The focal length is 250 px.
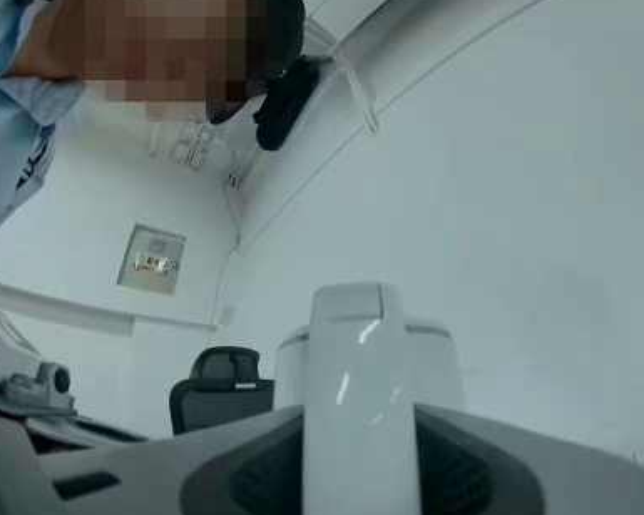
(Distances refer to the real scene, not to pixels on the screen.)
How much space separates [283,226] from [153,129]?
1.689m

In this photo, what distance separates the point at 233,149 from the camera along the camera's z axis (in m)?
2.273

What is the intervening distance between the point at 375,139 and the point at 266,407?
1.192 m

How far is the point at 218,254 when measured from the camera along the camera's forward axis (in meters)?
2.228

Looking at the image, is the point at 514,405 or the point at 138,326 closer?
the point at 514,405

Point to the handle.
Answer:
[358, 423]

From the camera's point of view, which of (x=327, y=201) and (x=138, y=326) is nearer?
(x=327, y=201)

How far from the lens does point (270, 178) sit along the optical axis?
2036 mm

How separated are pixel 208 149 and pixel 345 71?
4.926ft

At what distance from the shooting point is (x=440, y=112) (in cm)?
76.9

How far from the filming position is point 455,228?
62.4 centimetres

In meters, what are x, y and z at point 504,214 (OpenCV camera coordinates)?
(0.437, -0.113, 0.516)

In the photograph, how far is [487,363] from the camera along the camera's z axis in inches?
17.94

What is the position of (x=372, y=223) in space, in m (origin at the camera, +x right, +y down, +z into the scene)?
(0.182, -0.128, 0.912)

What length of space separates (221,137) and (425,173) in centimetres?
204.2

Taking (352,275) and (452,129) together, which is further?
(352,275)

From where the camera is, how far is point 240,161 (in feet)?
7.810

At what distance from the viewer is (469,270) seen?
56.1cm
